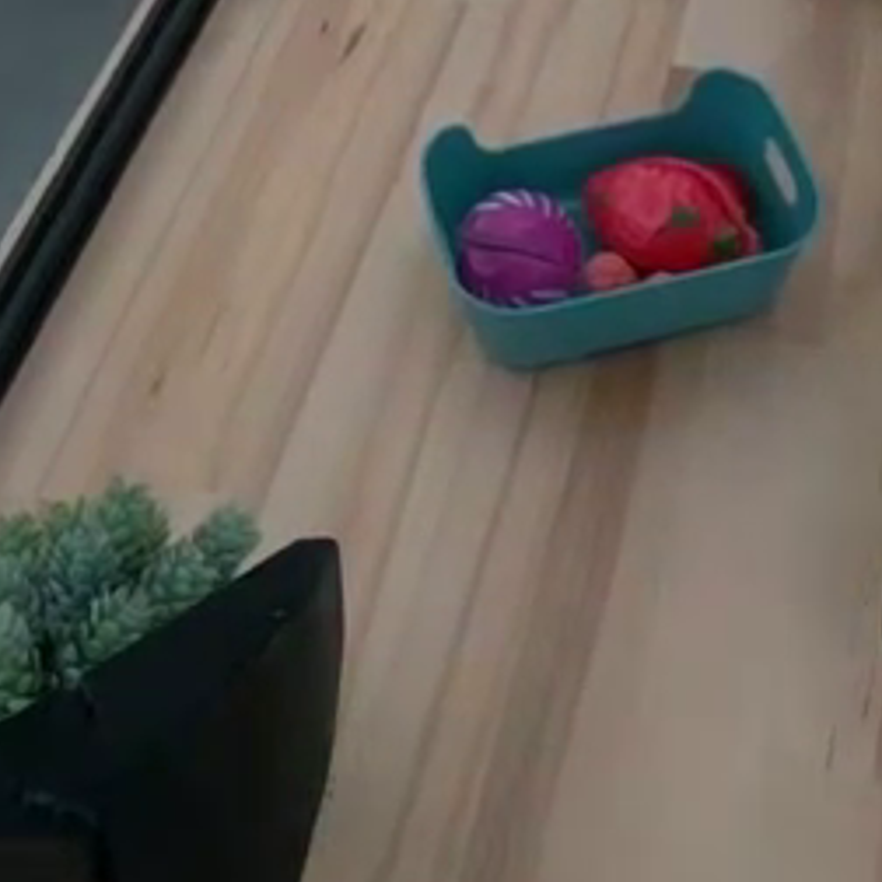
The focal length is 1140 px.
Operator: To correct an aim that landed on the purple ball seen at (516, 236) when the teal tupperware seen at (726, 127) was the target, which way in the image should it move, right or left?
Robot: right
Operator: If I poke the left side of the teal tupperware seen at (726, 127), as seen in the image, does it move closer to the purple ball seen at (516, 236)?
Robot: no
